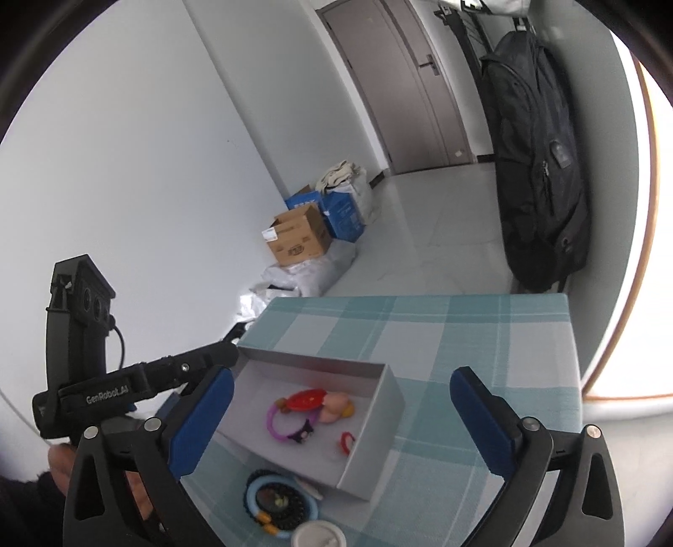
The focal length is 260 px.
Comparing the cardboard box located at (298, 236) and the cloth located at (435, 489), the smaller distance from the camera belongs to the cloth.
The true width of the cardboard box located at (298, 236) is 291 mm.
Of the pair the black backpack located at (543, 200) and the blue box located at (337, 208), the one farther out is the blue box.
